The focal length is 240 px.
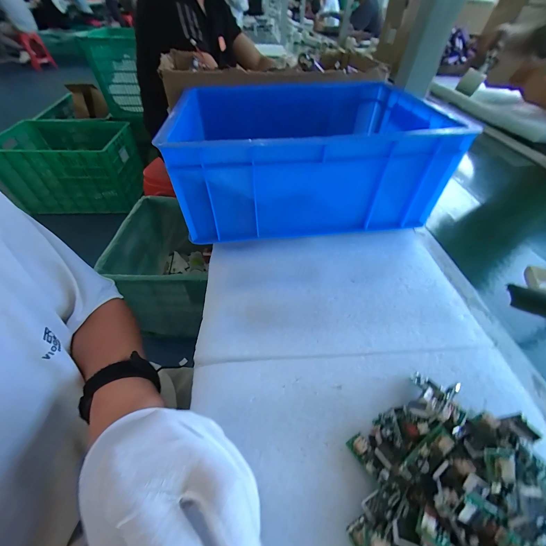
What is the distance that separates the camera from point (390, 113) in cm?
39.6

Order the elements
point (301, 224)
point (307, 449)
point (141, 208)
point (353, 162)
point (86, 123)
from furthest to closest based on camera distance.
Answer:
point (86, 123) > point (141, 208) > point (301, 224) > point (353, 162) > point (307, 449)

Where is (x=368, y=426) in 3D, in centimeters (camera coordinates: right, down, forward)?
(7.1, 11.4, 18.2)

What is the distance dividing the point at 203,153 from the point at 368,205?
213mm

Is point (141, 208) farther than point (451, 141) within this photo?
Yes

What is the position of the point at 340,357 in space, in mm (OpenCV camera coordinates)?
(60, 75, 217)

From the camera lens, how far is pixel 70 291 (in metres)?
0.254

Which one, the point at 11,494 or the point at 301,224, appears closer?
the point at 11,494

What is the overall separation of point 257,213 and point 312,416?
8.85 inches

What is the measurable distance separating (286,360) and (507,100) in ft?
3.908

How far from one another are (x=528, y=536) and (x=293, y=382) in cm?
14.6

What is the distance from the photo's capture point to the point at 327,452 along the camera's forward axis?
173mm

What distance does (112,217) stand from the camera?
1.725m

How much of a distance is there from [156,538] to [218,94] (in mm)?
523

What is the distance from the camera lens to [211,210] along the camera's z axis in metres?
0.292

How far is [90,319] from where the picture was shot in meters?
0.281

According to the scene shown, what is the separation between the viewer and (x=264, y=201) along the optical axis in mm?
295

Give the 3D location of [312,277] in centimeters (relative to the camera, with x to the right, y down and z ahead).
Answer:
(4.6, 0.5, 28.3)

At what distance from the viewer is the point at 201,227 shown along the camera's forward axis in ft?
1.013

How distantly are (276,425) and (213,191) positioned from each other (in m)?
0.239

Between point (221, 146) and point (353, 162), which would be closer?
point (221, 146)

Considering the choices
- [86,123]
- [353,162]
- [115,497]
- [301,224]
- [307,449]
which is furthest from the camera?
[86,123]

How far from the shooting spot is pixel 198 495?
111 millimetres
